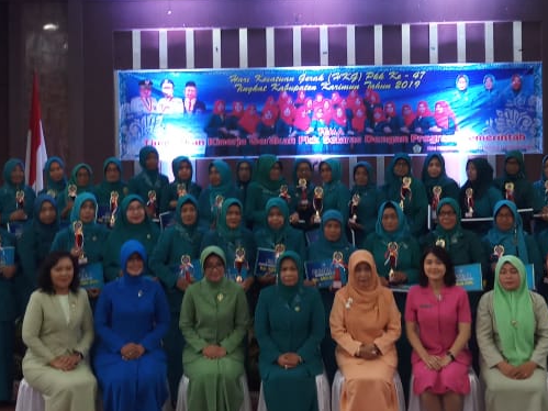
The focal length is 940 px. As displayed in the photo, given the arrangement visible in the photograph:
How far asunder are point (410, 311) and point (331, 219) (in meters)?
0.81

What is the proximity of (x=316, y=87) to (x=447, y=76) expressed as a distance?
133 centimetres

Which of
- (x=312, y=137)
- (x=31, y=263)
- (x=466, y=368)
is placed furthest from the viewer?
(x=312, y=137)

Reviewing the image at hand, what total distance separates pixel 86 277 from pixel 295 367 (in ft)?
5.04

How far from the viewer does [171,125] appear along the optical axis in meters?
9.69

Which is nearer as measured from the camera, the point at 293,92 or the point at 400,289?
the point at 400,289

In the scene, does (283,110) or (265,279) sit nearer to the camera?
(265,279)

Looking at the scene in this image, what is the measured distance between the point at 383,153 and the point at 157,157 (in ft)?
8.65

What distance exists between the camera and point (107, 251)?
626 centimetres

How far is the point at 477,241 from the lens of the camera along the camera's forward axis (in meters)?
6.09

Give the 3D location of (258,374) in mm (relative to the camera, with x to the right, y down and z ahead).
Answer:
(-98, 1063, 6110)

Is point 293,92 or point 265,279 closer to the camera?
point 265,279

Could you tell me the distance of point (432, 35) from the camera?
957cm

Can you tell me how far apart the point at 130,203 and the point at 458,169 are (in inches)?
174

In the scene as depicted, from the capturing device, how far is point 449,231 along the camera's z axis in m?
6.05

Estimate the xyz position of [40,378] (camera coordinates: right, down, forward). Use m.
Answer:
(-1.30, 0.95, 5.33)

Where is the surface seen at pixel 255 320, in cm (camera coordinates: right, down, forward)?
(-11, 66, 557)

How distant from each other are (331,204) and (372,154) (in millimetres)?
2576

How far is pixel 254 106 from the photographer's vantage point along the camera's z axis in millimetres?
9610

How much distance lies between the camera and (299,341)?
18.3 feet

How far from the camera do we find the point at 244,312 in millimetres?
5651

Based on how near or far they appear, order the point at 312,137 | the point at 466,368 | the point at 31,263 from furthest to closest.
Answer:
the point at 312,137 > the point at 31,263 > the point at 466,368

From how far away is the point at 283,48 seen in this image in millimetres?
9685
